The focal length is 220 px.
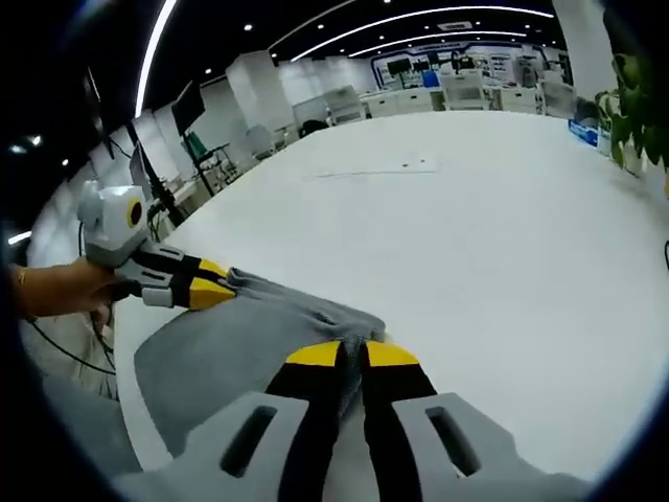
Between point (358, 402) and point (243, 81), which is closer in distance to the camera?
point (358, 402)

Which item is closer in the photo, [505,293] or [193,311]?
[505,293]

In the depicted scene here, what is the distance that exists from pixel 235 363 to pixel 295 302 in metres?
0.071

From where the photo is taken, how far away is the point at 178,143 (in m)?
3.307

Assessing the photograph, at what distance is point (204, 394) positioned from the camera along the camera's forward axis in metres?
0.117

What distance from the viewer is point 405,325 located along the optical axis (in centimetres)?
14.8

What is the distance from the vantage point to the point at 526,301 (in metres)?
0.121

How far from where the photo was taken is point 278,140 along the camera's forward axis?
3384 millimetres

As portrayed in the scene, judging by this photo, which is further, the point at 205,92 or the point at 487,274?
the point at 205,92

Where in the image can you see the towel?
(225,350)

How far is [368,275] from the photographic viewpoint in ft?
0.645

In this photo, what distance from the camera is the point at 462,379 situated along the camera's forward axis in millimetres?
103

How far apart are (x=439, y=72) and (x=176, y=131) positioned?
4.973 meters

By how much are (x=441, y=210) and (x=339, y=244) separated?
4.85 inches

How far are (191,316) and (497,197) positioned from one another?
0.366 metres

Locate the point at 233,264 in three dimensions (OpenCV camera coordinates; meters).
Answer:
(-0.161, 0.029, 0.288)

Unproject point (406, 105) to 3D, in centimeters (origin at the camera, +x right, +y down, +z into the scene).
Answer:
(68.5, -158.3, 211.5)

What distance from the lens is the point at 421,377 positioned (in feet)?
0.231
